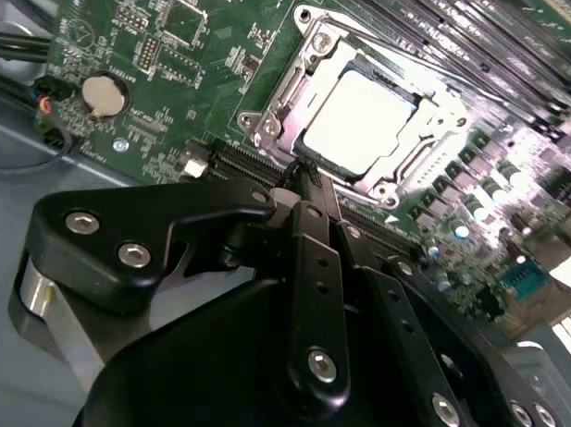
- What distance separates the cpu located at (359, 117) from the camera?
- 17.9 centimetres.
- What's the depth of the metal-framed socket located at (266, 130) in this frame?
- 18.5 centimetres.
- Depth of the motherboard located at (173, 76) from the viewer?
- 17.7 centimetres.
- ok so point (15, 306) and point (474, 161), which one is further away from the camera in this shot
- Point (474, 161).
- Depth check: is point (336, 175) in front of point (236, 293) from the camera's point of view?
- No.
- Find the depth of point (270, 133).
- 18.6 centimetres.
